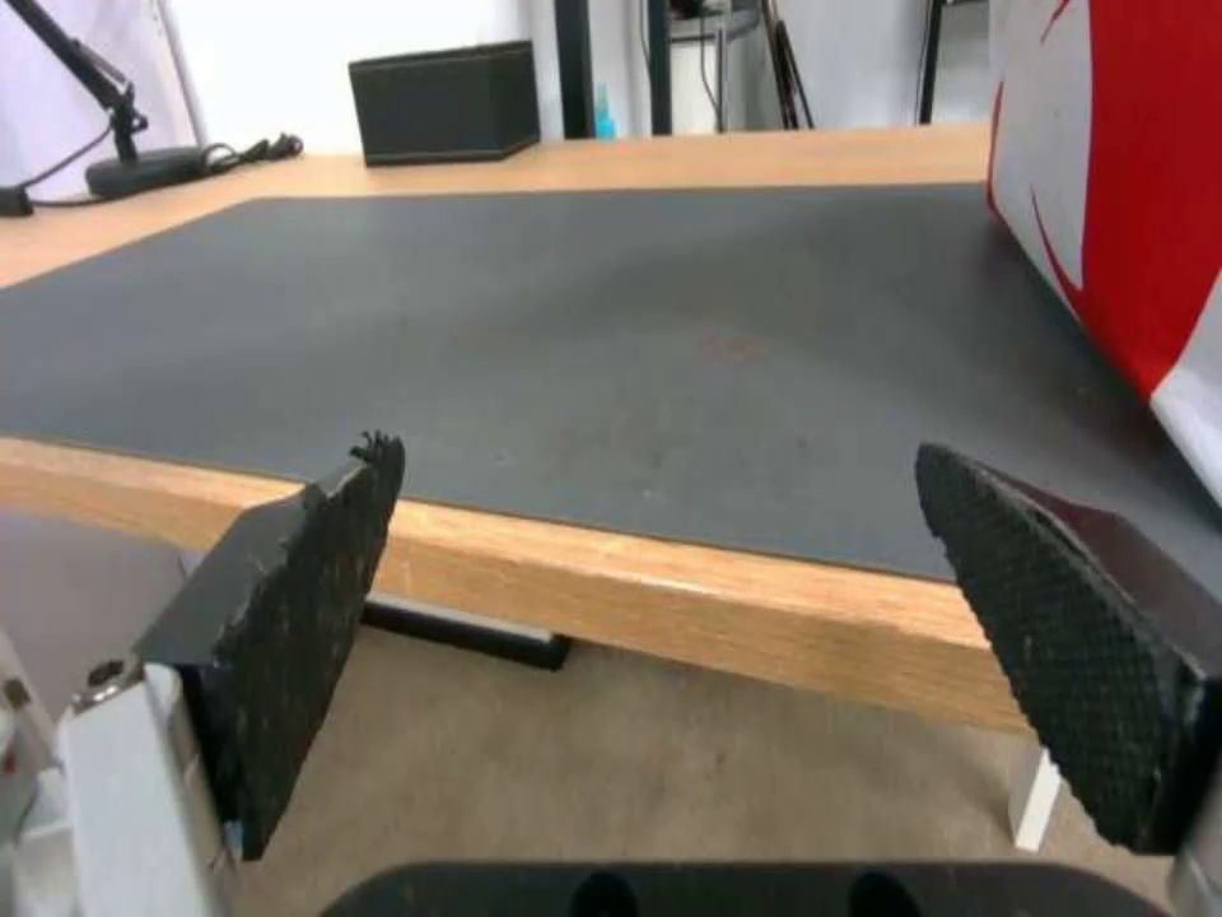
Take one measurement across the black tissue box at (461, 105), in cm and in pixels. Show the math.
True size ≈ 23.1 cm
Opposite edges: (357, 118), (536, 96)
Apparent size = √((536 - 357)² + (118 - 96)²) = 180 px
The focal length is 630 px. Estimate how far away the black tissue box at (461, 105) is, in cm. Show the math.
Distance = focal length · true size / apparent size = 630 · 23.1 / 180 = 80.8 cm
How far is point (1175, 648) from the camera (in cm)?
7.1
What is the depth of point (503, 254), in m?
0.486
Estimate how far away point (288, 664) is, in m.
0.088
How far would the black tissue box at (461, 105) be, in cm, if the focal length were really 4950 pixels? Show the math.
Distance = focal length · true size / apparent size = 4950 · 23.1 / 180 = 635.2 cm
